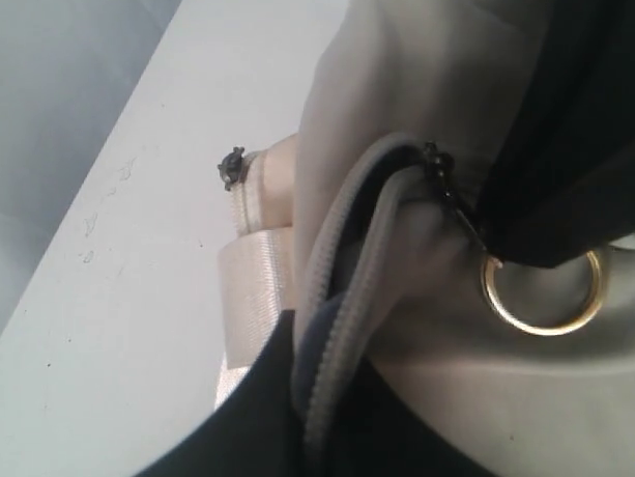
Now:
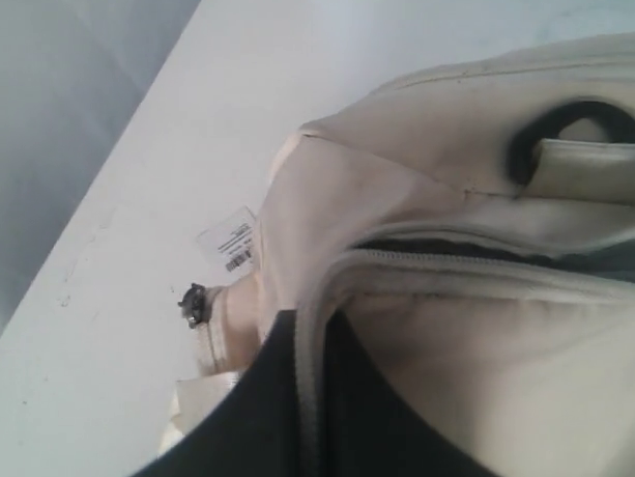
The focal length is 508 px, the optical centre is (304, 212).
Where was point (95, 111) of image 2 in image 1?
[112, 55]
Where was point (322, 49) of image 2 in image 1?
out of view
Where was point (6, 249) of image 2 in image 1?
[25, 203]
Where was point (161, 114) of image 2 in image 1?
[181, 56]
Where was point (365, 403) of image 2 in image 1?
on the gripper
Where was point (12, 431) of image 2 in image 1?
[36, 392]
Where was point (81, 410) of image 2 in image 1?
[106, 369]
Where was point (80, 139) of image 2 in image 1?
[97, 86]
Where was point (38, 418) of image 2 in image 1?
[63, 378]
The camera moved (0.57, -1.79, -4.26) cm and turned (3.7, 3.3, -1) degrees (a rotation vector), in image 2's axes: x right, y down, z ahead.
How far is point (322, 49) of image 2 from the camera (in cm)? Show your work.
In image 1: out of view, so can't triangulate
Estimated depth ≈ 53.4 cm
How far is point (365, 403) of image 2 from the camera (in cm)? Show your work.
In image 1: it moves with the camera, so can't triangulate
Estimated depth ≈ 7.8 cm
